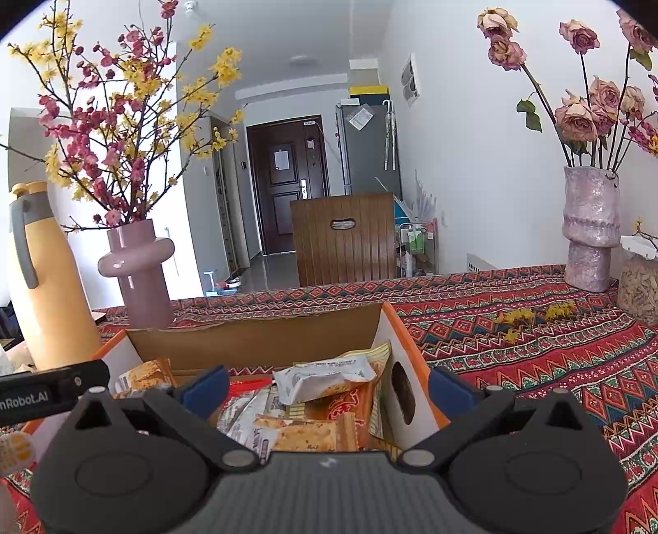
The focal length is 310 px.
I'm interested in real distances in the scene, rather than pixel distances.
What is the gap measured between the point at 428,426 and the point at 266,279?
3456 mm

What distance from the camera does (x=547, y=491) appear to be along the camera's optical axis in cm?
3.7

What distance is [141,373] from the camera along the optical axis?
0.265m

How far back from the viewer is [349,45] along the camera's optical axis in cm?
249.4

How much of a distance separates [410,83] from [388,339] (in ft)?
7.220

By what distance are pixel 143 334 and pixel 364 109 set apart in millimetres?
2983

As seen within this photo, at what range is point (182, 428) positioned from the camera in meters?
0.063

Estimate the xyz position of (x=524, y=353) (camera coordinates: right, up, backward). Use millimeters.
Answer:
(232, -68, -308)

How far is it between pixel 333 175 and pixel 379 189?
174.0cm

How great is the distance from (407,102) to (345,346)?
2.401 m

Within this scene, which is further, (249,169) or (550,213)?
(249,169)

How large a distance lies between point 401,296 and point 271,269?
139.33 inches

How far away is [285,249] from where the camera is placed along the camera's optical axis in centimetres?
477.9

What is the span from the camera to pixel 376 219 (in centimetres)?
110.2

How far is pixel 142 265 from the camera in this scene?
42.8cm

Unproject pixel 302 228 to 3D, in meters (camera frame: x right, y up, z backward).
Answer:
(-0.106, 0.258, -1.140)

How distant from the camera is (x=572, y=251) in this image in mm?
464

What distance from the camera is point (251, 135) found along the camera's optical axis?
4.156m

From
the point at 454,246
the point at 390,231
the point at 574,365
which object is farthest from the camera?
the point at 454,246

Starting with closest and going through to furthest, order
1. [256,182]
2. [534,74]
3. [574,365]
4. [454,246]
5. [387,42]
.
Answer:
[574,365], [534,74], [454,246], [387,42], [256,182]

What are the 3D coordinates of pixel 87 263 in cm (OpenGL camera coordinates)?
(-272.2, 37.3, -262.7)

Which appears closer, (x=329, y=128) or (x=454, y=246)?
(x=454, y=246)

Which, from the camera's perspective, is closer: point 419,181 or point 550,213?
point 550,213
